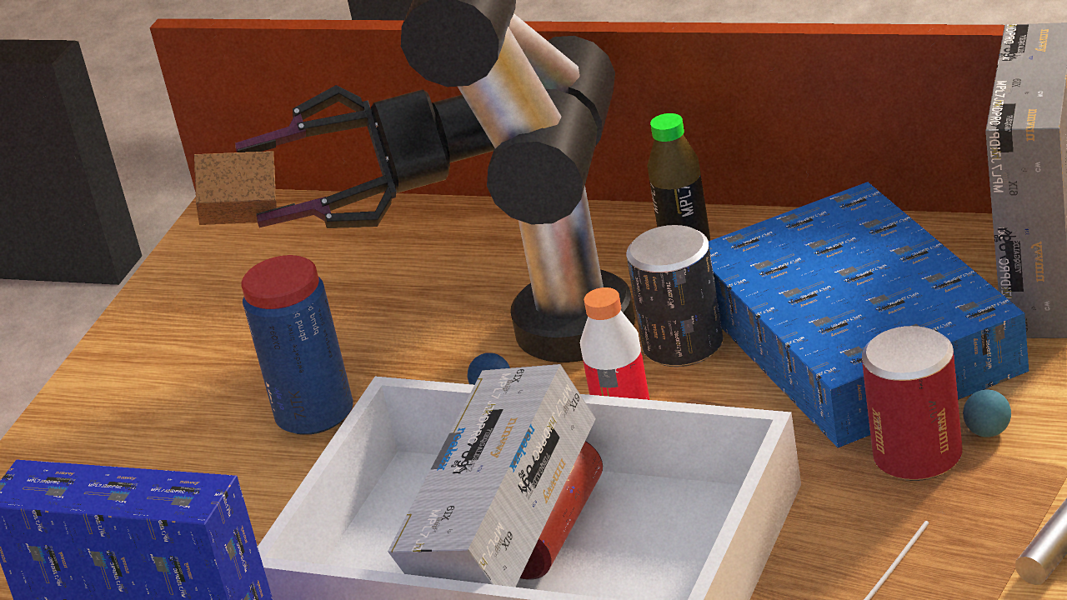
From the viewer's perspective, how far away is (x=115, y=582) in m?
1.827

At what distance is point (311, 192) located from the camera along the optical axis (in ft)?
8.728

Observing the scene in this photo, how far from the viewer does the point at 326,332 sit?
2243 mm

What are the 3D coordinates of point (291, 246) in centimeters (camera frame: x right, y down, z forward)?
(-24.7, -5.5, 257.3)

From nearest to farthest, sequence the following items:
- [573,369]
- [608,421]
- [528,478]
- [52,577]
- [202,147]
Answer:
1. [52,577]
2. [528,478]
3. [608,421]
4. [573,369]
5. [202,147]

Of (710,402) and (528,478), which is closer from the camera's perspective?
(528,478)

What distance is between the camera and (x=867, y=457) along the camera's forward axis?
6.958ft

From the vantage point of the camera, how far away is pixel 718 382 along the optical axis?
7.380ft

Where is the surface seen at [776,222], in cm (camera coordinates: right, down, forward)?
(22.5, -7.2, 233.7)

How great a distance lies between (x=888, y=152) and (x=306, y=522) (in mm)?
696

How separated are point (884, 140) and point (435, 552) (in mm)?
700

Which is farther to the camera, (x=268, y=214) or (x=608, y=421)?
(x=268, y=214)

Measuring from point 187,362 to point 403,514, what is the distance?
14.43 inches

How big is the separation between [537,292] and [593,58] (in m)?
0.232

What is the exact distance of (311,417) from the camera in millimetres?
2270

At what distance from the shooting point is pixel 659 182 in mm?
2370

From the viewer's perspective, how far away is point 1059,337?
2.217 m
